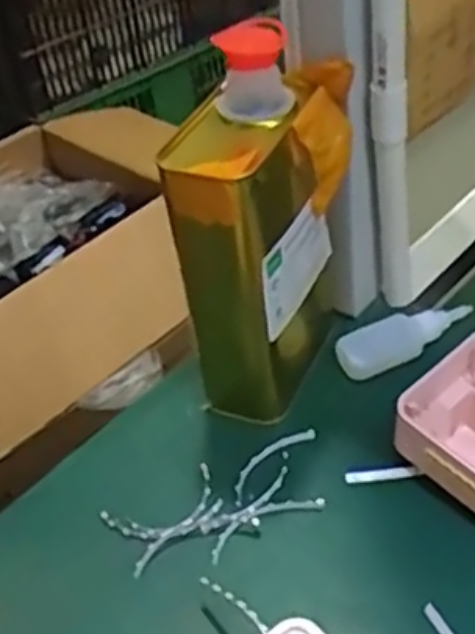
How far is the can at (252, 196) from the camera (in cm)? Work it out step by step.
Edges: (271, 17), (224, 414)
Actual size ≈ 25.5 cm
Apparent size = sqrt((271 - 224)^2 + (414 - 17)^2) = 400 px
Focal length ≈ 890 px
Depth = focal length * actual size / apparent size = 890 * 25.5 / 400 = 56.7 cm
